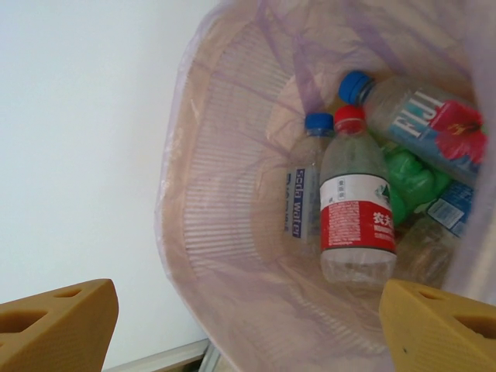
Prompt: If a level laser beam moves downward across the image from its top, which of the red-capped bottle seen at (357, 236) or the blue cap seen at (355, 80) does it cross first?
1: the blue cap 2: the red-capped bottle
Response: 1: the blue cap

Prompt: From the camera's view, which side of the gripper is the blue cap seen at (355, 80) on, left or right?
1: left 2: right
Response: 2: right

